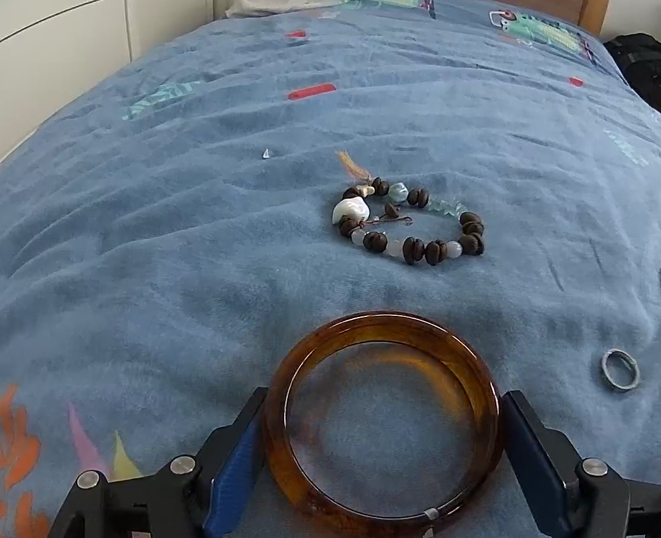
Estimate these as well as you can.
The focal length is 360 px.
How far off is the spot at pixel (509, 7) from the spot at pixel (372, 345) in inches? They're about 54.1 in apart.
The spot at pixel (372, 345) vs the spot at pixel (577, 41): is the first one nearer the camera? Yes
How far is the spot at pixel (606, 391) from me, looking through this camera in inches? 4.1 in or so.
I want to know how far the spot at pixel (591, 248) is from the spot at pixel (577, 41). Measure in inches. About 48.0 in apart.
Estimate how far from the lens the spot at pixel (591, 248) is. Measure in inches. Estimated at 6.1 in.
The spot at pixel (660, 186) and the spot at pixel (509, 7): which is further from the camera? The spot at pixel (509, 7), by depth.
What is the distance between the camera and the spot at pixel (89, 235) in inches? Approximately 6.8 in.
